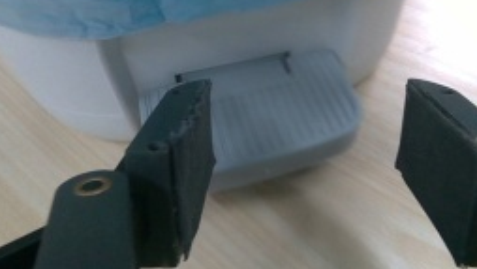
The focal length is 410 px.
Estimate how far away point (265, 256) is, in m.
0.131
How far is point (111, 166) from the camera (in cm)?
15.2
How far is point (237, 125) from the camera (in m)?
0.128
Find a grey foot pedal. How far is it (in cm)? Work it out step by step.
Pixel: (286, 102)
Endpoints: (258, 59), (291, 171)
Apparent span = √((291 - 258)² + (171 - 59)²) = 117 px
True span ≈ 4.1 cm
Distance = focal length × true span / apparent span = 410 × 4.1 / 117 = 14.4 cm
